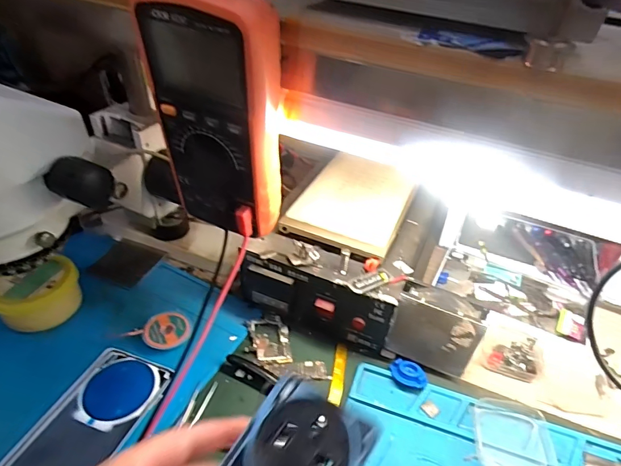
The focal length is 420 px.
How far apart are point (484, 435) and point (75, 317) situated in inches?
16.59

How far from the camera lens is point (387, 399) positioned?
38.8cm

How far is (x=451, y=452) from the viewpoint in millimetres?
354

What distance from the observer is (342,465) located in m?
0.227

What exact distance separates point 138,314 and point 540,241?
1.731 ft

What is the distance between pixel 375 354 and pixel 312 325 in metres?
0.071

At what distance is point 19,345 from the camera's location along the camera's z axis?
0.431m

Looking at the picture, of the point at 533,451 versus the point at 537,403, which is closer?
the point at 533,451

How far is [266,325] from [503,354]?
25.4 cm

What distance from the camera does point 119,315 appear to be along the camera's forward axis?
17.54 inches

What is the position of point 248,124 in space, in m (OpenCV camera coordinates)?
(-0.041, -0.071, 0.281)

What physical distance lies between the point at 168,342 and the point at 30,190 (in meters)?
0.190

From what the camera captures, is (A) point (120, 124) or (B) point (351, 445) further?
(A) point (120, 124)

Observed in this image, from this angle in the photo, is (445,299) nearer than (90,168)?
No

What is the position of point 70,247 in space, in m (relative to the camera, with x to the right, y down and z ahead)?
(-0.278, 0.018, 0.503)

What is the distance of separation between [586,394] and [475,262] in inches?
8.01

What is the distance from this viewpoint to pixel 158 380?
39.8 centimetres

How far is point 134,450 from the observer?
0.237m

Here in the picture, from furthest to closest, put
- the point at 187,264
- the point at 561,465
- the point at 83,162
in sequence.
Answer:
the point at 187,264, the point at 561,465, the point at 83,162

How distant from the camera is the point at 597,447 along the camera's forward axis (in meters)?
0.360

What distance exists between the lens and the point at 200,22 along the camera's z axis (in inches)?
9.79

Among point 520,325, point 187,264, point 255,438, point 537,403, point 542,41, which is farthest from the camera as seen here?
point 187,264

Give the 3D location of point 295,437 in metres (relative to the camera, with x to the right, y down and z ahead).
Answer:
(-0.009, 0.121, 0.245)
